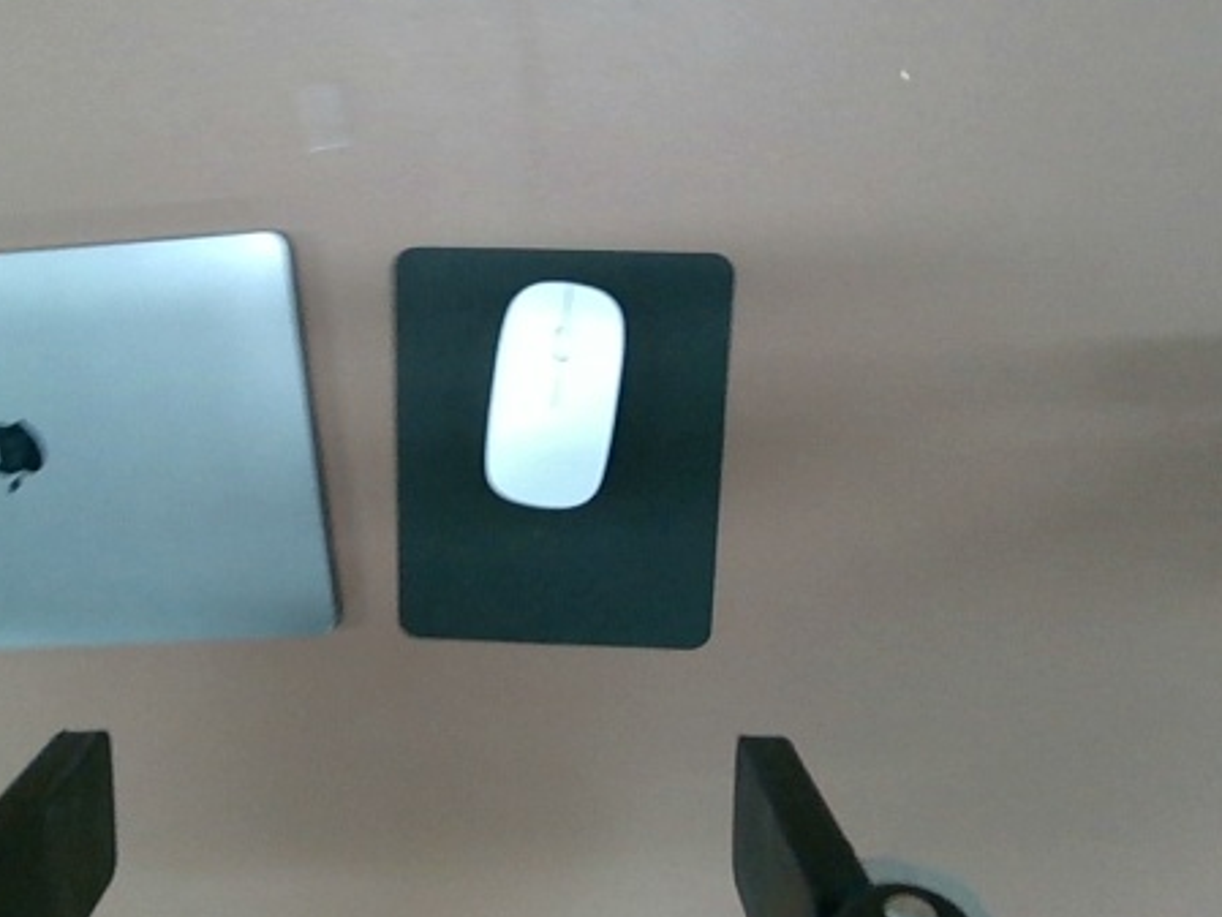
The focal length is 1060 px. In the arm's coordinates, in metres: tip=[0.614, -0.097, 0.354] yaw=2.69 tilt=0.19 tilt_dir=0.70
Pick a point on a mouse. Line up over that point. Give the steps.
Mouse: pixel (559, 344)
Where the gripper would land: (529, 297)
Gap right in the picture ≈ 0.014 m
Gap up in the picture ≈ -0.023 m
Picture right, in the arm's axes = (cos(yaw), sin(yaw)) = (cos(2.69), sin(2.69)) = (-0.900, 0.436)
Picture up, in the arm's axes = (-sin(yaw), cos(yaw)) = (-0.436, -0.900)
Move = gap right × picture right + gap up × picture up = 0.014 × (-0.900, 0.436) + (-0.023) × (-0.436, -0.900) = (-0.003, 0.027) m
Goal = tip + move = (0.614, -0.097) + (-0.003, 0.027) = (0.611, -0.070) m
Distance to move = √((-0.003)² + 0.027²) = 0.027 m
Lined up before the move (within 0.02 m)? 0.027 ≥ 0.02, so no
